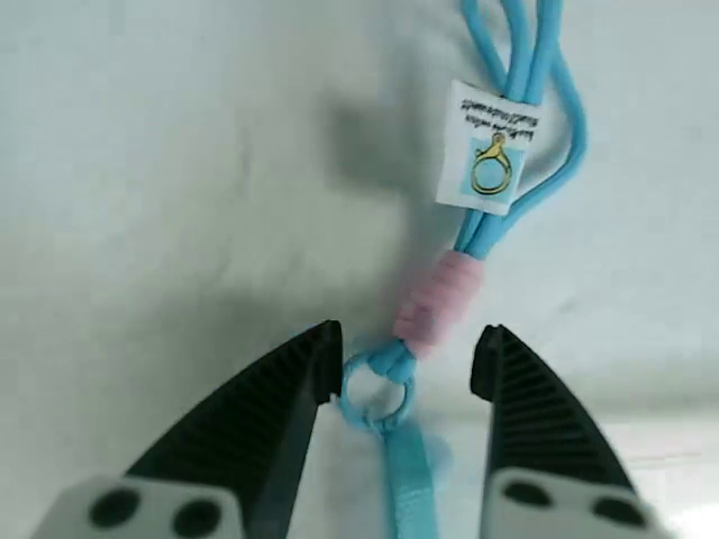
Query: Ignoring left and right, is the pink bead up or down from the small tag in the picture? Return JSON.
Result: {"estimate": "down"}
Query: In terms of width, is the small tag larger than 4.3 centimeters? Return JSON.
Result: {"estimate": false}
Query: Is the pink bead narrow enough for a 4 centimeters grip? Return JSON.
Result: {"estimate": true}
